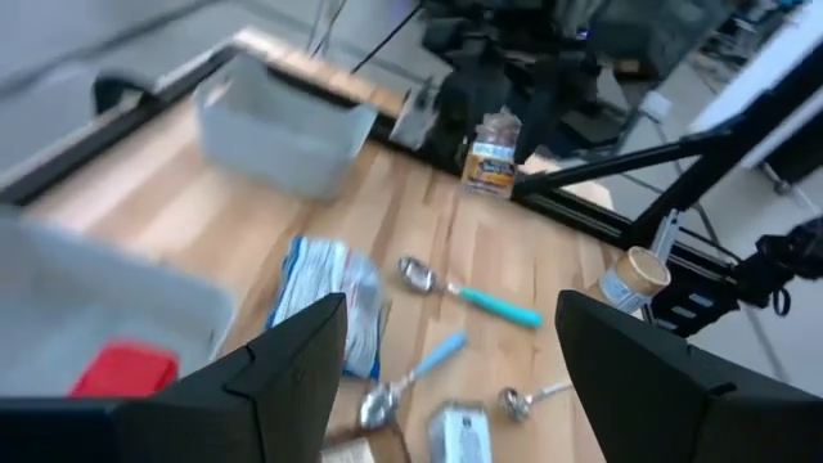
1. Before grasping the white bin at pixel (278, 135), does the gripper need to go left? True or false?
true
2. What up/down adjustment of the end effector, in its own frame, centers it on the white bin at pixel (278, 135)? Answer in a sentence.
Jog 0.1cm up.
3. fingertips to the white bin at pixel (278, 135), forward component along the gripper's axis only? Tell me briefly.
Looks like 38.4cm.
